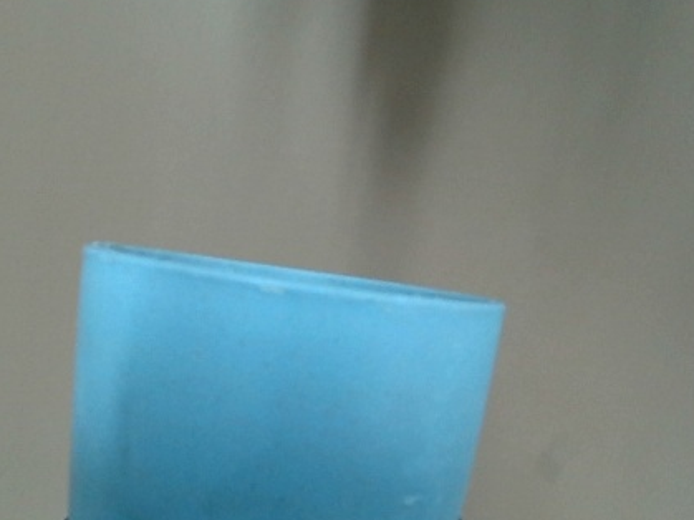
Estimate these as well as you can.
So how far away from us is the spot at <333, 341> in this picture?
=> 10.2 centimetres.
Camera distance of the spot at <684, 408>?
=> 44.6 centimetres.
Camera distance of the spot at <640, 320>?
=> 43.7 centimetres.
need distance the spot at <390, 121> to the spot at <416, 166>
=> 3.3 centimetres.
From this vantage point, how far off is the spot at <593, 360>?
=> 43.9 centimetres.
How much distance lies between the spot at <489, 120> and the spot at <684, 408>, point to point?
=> 23.8 centimetres.
